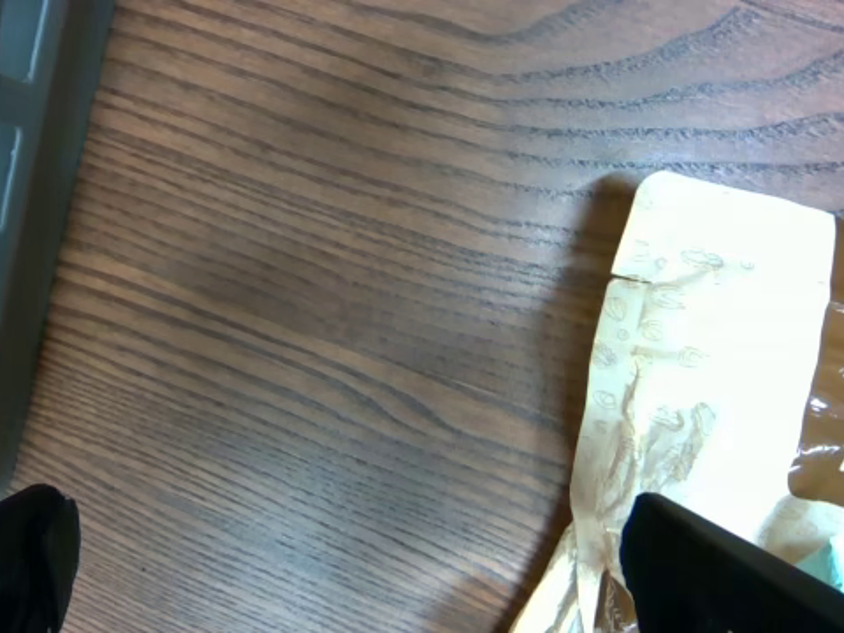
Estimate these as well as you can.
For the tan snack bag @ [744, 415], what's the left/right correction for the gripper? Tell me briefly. Roughly 8.8cm right for the tan snack bag.
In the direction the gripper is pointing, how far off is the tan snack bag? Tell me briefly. 3.0cm.
